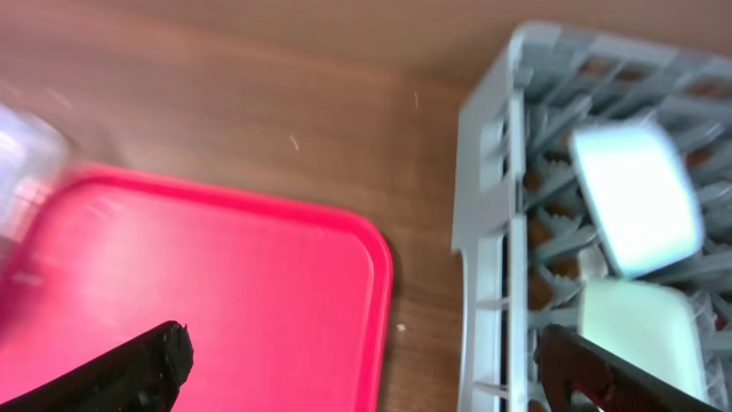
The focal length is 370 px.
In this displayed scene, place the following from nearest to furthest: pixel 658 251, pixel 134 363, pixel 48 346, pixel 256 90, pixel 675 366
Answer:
1. pixel 134 363
2. pixel 675 366
3. pixel 658 251
4. pixel 48 346
5. pixel 256 90

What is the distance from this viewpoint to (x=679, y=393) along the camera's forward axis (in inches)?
2.40

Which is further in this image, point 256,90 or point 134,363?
point 256,90

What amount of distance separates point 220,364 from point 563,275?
291 millimetres

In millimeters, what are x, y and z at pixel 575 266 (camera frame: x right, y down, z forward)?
(188, 54, 324)

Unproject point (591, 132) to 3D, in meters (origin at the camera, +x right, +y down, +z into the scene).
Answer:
(0.159, -0.050, 0.255)

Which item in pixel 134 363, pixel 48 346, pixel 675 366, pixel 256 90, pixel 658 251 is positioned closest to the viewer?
pixel 134 363

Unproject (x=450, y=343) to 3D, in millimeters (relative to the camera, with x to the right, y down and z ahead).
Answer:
(71, 113, 302)

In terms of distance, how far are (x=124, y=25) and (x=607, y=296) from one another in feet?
1.579

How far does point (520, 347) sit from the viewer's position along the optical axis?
0.207 m

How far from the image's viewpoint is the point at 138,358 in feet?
0.243

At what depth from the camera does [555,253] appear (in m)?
0.279

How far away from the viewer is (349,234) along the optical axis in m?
0.321

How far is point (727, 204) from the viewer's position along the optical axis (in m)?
0.306

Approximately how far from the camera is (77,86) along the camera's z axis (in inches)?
13.63

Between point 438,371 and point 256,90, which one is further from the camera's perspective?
point 256,90

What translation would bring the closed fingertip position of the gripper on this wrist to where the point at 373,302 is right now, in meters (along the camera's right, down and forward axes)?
(0.009, 0.044, 0.206)

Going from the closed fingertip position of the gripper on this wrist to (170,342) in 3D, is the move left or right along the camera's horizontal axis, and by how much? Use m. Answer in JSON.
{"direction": "left", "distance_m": 0.044}

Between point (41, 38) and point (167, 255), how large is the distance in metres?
0.263

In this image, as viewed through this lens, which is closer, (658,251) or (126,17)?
(658,251)

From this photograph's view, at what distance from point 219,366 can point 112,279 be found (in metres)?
0.110

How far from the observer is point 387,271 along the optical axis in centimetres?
30.0

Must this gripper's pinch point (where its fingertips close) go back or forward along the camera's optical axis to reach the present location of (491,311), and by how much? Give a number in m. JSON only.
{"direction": "forward", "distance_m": 0.155}

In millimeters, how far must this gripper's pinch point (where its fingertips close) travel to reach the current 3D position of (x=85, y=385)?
57

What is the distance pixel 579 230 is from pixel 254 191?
10.17 inches

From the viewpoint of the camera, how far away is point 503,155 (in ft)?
0.905

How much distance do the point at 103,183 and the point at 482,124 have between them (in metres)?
0.321
